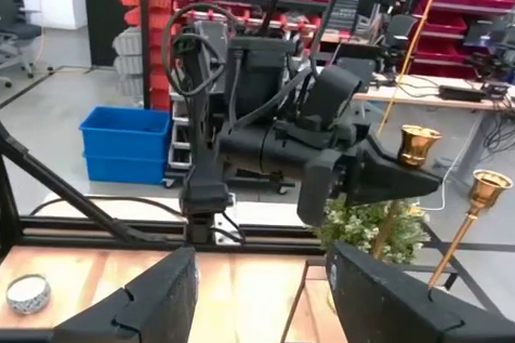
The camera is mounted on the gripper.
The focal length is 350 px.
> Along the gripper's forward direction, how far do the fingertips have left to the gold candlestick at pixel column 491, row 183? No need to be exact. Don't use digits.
twenty-two centimetres
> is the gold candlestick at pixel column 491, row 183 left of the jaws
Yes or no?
no
